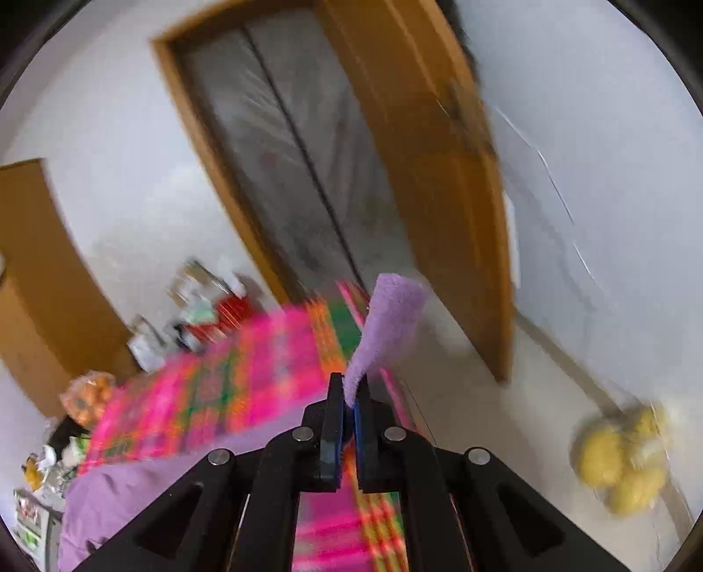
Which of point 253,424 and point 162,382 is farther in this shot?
point 162,382

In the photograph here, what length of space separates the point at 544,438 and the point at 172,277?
5.845 ft

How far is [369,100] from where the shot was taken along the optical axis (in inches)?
38.84

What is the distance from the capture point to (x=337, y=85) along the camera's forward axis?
112.2cm

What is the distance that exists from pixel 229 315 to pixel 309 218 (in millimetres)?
738

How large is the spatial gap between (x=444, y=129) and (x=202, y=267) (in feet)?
3.917

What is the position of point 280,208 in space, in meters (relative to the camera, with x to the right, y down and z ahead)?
(-0.384, -0.568, 1.422)

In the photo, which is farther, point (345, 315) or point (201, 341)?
point (201, 341)

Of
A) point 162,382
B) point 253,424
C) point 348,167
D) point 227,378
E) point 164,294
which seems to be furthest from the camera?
point 348,167

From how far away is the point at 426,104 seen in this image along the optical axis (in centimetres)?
56.3

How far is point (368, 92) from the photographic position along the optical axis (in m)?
0.925

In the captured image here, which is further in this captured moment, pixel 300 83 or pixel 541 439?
pixel 300 83

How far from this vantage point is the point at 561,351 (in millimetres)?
805

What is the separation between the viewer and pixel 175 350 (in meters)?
1.308

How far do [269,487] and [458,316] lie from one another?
1264 millimetres

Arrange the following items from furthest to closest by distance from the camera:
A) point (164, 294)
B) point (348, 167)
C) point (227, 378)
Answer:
point (348, 167)
point (164, 294)
point (227, 378)

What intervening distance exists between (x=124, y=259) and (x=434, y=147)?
5.085 ft

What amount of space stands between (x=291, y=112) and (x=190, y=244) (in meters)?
0.890

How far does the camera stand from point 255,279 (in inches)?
51.36

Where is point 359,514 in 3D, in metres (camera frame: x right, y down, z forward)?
(0.008, 0.161, 0.167)

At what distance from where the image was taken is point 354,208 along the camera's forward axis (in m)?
1.513

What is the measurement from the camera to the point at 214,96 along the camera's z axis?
99.6 centimetres

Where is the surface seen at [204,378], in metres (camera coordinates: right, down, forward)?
(-0.247, 0.119, 0.403)
